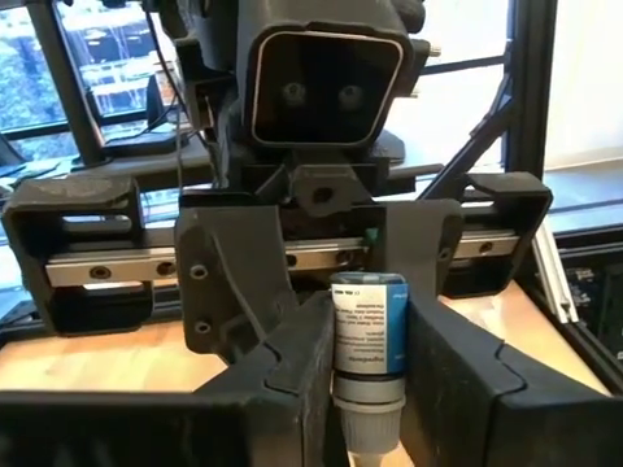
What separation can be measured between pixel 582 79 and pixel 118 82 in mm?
3416

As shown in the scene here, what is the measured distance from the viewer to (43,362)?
56.2 cm

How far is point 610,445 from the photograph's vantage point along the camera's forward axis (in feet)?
0.12

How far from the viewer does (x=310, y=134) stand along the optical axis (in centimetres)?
14.8

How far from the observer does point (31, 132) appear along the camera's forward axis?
3234 millimetres

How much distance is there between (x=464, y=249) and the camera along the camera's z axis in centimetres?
16.0

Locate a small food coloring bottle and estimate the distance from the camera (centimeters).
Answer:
(370, 330), 9.5 centimeters

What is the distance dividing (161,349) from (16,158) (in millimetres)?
2811

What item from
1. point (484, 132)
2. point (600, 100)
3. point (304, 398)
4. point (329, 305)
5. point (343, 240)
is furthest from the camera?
point (600, 100)

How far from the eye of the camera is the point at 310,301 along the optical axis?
0.10 meters

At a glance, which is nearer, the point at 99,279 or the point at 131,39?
the point at 99,279

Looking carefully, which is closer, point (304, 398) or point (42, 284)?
point (304, 398)

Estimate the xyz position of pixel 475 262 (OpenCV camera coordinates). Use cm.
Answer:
(6.6, 1.2, 16.6)

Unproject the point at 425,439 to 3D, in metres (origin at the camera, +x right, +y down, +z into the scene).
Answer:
(0.024, 0.044, 0.088)

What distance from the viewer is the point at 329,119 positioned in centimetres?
14.8

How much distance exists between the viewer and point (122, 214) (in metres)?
0.14

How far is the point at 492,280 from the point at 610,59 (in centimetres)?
356.6

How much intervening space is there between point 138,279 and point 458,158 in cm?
44.2
